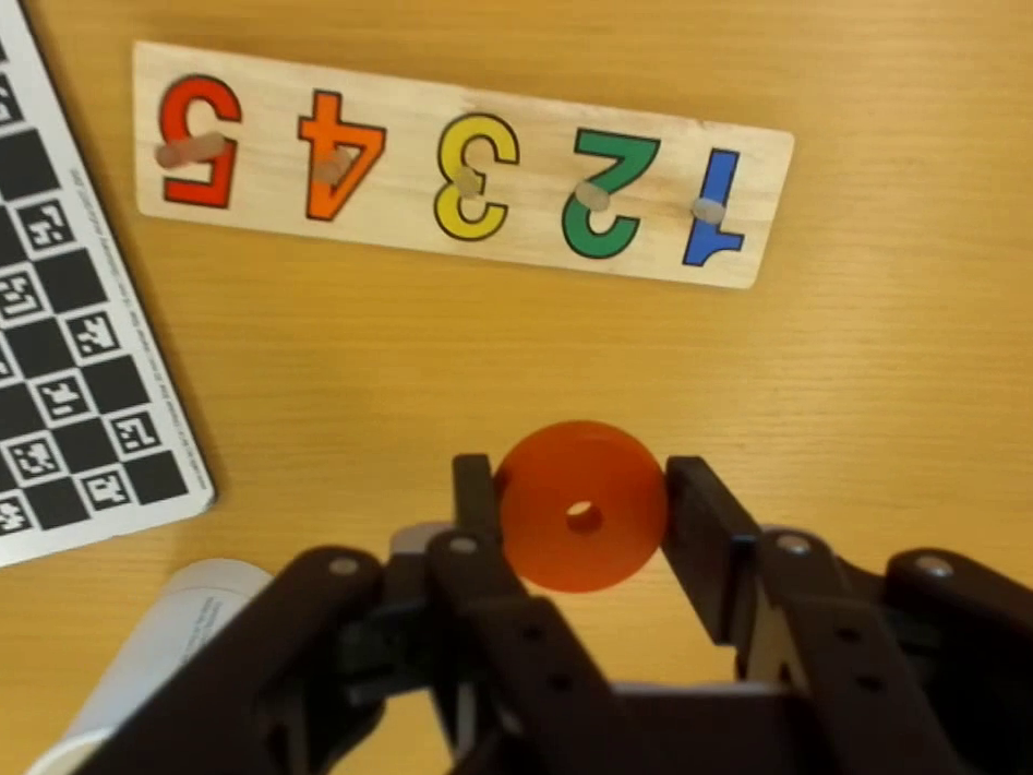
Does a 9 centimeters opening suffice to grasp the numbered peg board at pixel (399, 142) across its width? yep
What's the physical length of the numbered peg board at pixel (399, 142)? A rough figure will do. Roughly 21 centimeters at its longest.
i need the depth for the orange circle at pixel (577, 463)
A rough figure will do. Roughly 16 centimeters.
